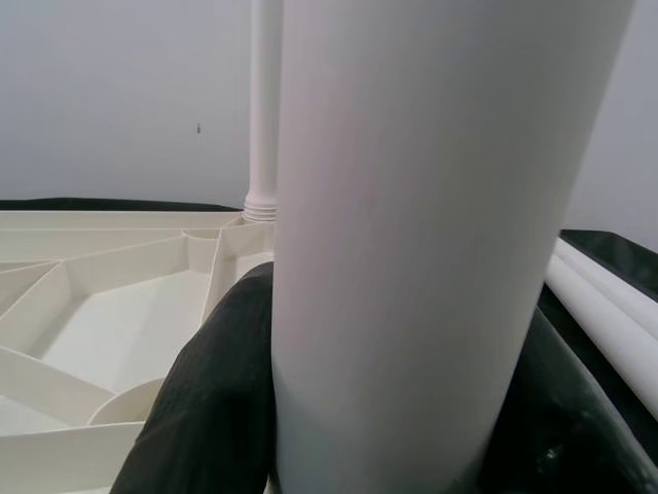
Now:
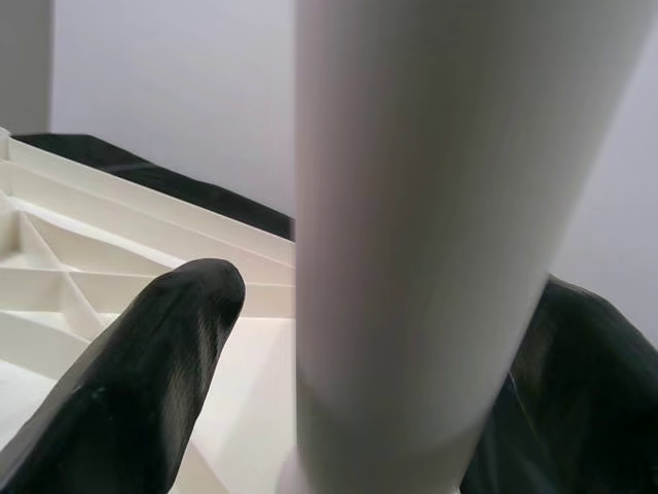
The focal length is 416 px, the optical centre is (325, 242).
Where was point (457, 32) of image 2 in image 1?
out of view
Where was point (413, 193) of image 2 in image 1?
out of view
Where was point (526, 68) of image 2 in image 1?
out of view
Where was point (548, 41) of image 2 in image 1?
out of view
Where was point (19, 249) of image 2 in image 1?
out of view
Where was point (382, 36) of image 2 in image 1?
out of view
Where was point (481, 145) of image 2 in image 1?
out of view
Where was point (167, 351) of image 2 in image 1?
on the gripper
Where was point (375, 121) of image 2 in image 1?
out of view
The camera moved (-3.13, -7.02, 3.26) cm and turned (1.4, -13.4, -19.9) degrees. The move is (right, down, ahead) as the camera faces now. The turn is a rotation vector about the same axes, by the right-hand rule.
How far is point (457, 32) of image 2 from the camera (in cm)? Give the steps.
In image 1: out of view, so can't triangulate
Depth ≈ 4.7 cm
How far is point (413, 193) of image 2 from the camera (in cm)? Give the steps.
In image 1: out of view, so can't triangulate
Depth ≈ 5.5 cm
